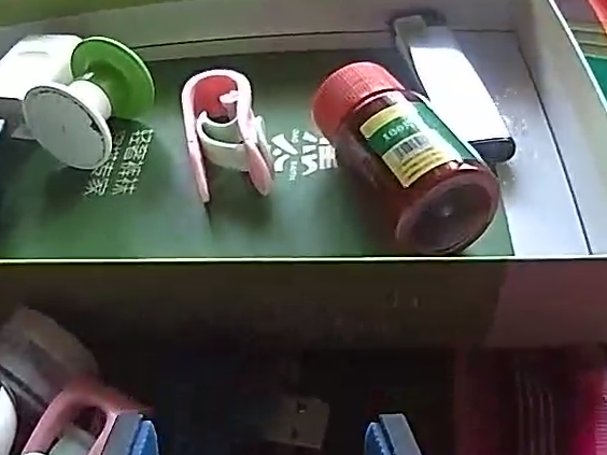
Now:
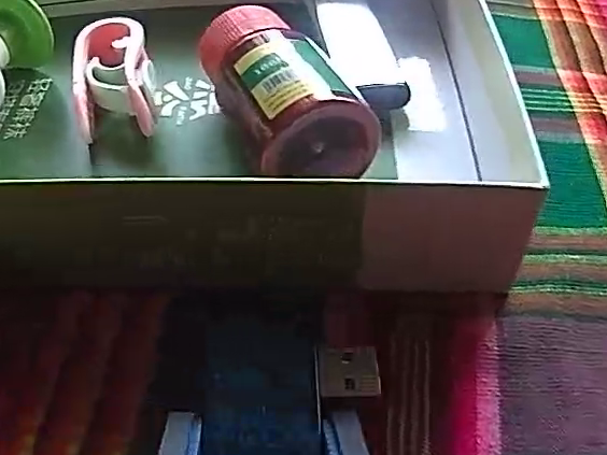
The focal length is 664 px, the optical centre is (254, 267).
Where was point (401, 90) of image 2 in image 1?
[506, 145]
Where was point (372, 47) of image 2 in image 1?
[473, 98]
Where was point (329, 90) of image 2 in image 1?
[459, 157]
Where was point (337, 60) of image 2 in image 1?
[444, 115]
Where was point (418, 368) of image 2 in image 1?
[543, 421]
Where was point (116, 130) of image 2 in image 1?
[230, 187]
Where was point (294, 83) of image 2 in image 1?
[426, 151]
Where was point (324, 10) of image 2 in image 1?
[419, 56]
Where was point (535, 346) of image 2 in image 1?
out of view
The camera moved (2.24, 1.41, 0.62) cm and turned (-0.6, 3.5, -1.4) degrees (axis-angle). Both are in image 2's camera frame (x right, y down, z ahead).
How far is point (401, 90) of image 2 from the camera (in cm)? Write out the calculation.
Match in image 1: (506, 145)
Lens distortion: too large to triangulate
Depth: about 18.6 cm
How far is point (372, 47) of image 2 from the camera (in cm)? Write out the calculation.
Match in image 1: (473, 98)
Lens distortion: too large to triangulate
Depth: about 19.6 cm
